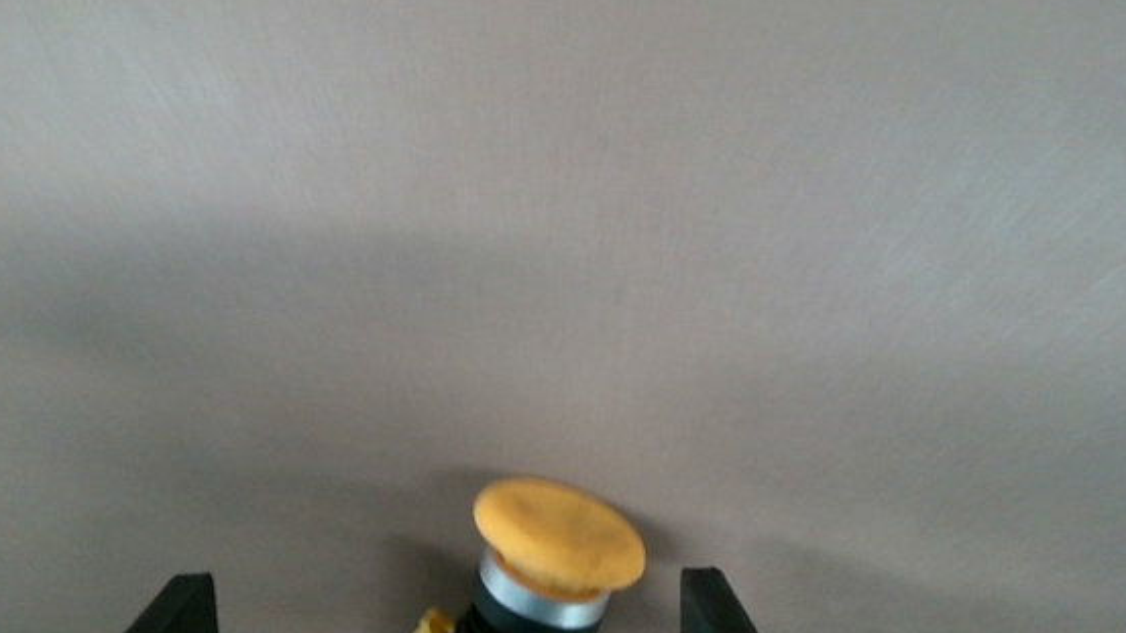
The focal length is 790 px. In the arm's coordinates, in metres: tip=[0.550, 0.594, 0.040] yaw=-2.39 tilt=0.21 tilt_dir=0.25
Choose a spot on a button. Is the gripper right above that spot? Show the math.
Button: at (538, 609)
Going straight down, the gripper lands at: (478, 536)
Offset right in the picture: about 0.018 m
Offset up in the picture: about -0.007 m
Picture right, in the arm's axes = (cos(yaw), sin(yaw)) = (cos(-2.39), sin(-2.39)) = (-0.731, -0.683)
Picture up, in the arm's axes = (-sin(yaw), cos(yaw)) = (0.683, -0.731)
Move = offset right * picture right + offset up * picture up = 0.018 * (-0.731, -0.683) + (-0.007) * (0.683, -0.731) = (-0.018, -0.007) m
Target = tip + move = (0.550, 0.594) + (-0.018, -0.007) = (0.532, 0.587) m
Distance to move = sqrt((-0.018)^2 + (-0.007)^2) = 0.019 m
Lined up (within 0.02 m)? 0.019 < 0.02, so yes
